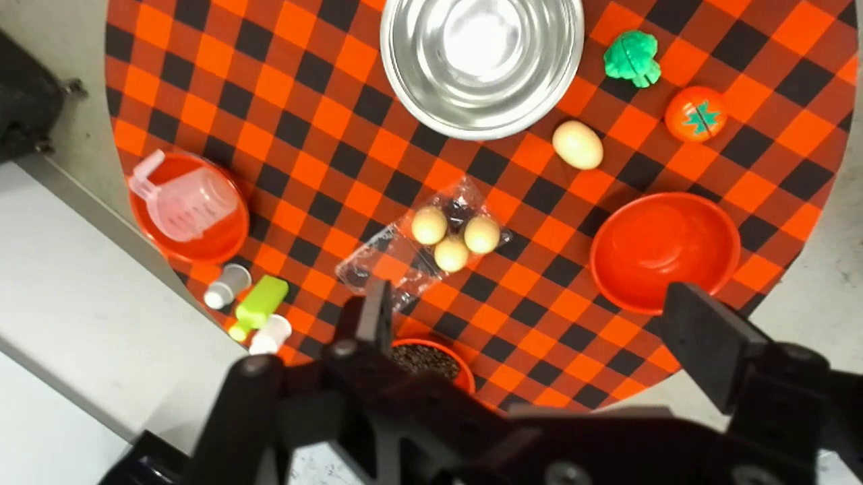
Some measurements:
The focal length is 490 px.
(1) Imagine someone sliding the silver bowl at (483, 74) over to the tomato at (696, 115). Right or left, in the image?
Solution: right
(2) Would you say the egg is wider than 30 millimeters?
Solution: yep
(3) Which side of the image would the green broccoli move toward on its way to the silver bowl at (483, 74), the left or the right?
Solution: left
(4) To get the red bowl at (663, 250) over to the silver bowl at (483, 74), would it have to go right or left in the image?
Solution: left
